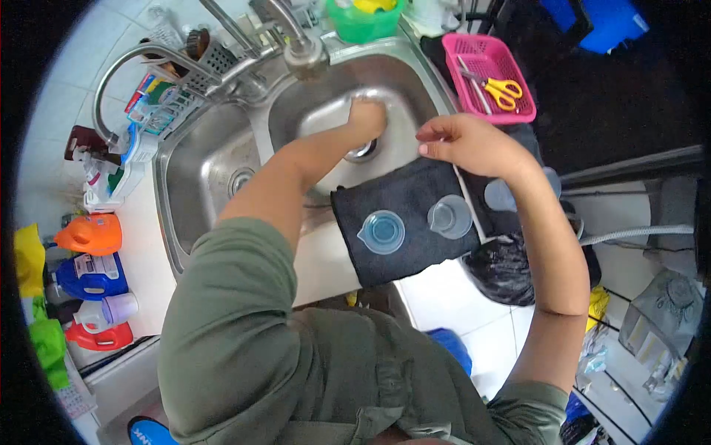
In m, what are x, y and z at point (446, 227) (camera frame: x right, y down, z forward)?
(0.104, -0.003, 0.276)

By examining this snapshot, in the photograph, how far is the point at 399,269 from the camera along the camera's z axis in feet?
1.15

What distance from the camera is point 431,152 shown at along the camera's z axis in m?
0.23

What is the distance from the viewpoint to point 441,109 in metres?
0.35

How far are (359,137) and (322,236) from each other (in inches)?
7.19

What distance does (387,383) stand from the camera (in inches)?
7.49

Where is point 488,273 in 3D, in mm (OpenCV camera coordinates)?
(561, 198, 909)

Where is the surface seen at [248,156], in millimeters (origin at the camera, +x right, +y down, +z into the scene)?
(-331, -208, 568)

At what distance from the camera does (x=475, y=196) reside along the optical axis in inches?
12.89

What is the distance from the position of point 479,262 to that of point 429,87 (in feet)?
2.61

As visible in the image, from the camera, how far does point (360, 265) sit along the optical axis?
0.35m

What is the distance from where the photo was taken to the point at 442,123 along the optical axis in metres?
0.22

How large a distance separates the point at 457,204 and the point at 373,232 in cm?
11.5

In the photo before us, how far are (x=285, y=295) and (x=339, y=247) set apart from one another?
0.610 ft

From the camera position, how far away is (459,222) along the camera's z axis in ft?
0.91

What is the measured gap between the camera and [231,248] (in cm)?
14.7
